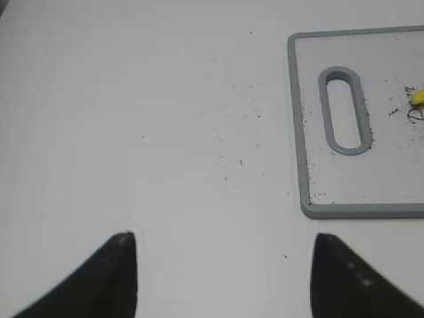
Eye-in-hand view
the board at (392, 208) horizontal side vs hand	right
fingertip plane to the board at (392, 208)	0.22 m
